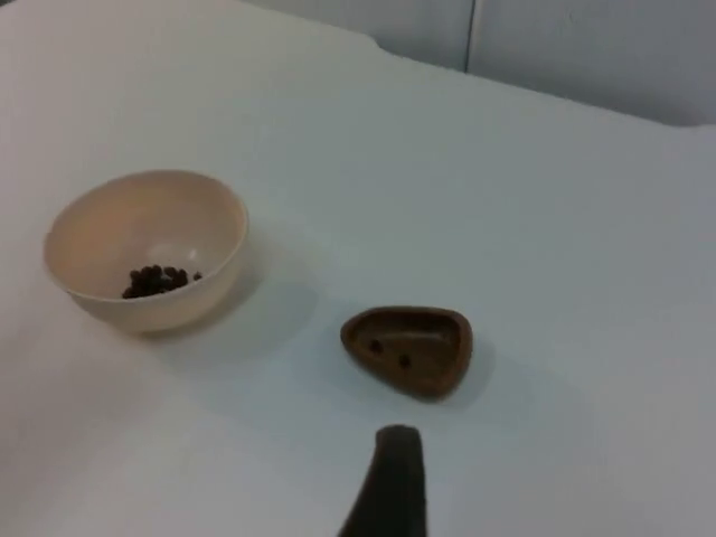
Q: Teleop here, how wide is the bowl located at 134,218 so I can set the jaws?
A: 14.0 centimeters
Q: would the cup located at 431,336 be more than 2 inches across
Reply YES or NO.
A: YES
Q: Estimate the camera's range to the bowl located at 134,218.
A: 55.6 centimeters
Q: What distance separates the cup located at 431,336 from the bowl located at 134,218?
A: 25.9 centimeters
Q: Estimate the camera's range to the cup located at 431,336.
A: 49.7 centimeters
